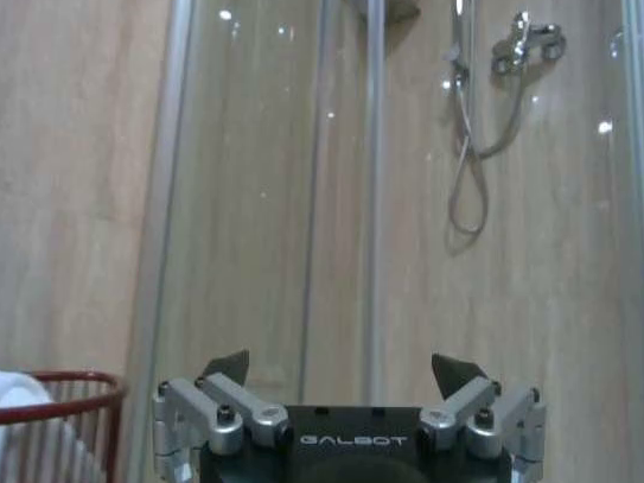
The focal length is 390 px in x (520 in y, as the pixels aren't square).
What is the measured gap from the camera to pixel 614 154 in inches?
35.90

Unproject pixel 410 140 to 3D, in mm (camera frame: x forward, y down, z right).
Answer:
(1320, -260, 305)

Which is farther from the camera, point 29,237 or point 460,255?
point 460,255

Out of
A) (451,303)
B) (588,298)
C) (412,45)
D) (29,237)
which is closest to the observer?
(29,237)

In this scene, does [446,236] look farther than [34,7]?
Yes

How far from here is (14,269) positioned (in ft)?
1.88

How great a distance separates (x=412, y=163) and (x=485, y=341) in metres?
0.49

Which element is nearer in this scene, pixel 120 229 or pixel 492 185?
pixel 120 229

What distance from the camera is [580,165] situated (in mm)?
1025

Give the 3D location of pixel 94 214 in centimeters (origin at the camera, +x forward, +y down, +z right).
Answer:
(66.6, -3.6, -39.7)

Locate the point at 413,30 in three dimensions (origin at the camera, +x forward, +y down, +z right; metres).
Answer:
(1.375, -0.569, 0.328)

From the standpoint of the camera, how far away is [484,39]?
1.22m

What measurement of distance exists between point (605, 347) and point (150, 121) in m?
1.03

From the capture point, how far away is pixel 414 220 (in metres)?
1.27

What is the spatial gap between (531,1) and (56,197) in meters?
1.27

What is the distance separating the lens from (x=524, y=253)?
1084mm

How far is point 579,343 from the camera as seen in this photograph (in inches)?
37.22

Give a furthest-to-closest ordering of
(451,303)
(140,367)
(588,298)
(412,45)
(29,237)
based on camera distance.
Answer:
(412,45)
(451,303)
(588,298)
(140,367)
(29,237)

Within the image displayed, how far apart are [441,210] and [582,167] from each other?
38.3cm

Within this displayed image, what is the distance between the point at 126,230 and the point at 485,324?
0.93 m

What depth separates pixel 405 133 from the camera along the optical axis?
4.385ft

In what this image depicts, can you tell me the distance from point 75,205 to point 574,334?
112.3 centimetres

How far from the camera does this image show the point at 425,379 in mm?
1139
